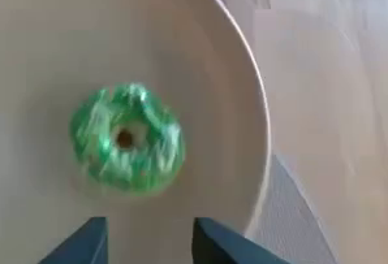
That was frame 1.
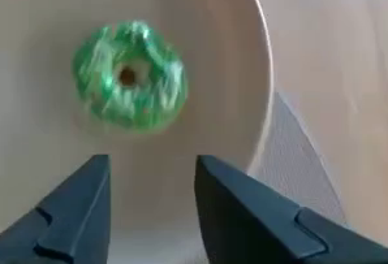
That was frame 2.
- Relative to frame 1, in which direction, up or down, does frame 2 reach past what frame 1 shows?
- Down
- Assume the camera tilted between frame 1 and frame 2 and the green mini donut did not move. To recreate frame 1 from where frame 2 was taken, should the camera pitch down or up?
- Up
